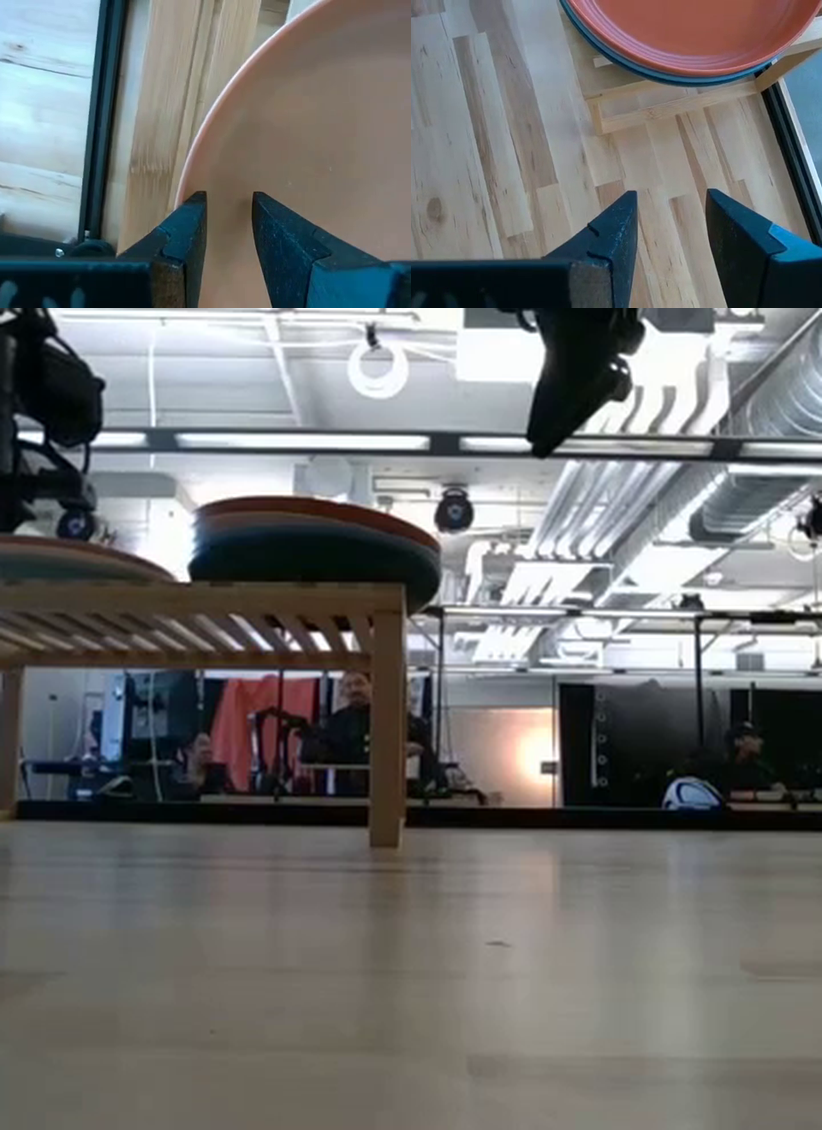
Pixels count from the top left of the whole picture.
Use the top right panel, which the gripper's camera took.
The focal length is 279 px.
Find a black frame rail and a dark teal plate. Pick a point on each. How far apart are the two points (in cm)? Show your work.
Black frame rail: pixel (800, 163), depth ≈ 39.8 cm
Dark teal plate: pixel (625, 62), depth ≈ 18.1 cm
Difference across the image ≈ 24.6 cm
Depth difference = 39.8 − 18.1 = 21.7 cm
Straight-line distance = √(difference across the image² + depth difference²) = √(24.6² + 21.7²) = 32.8 cm
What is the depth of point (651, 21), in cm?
19.3
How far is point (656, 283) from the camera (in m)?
0.365
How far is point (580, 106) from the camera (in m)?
0.384
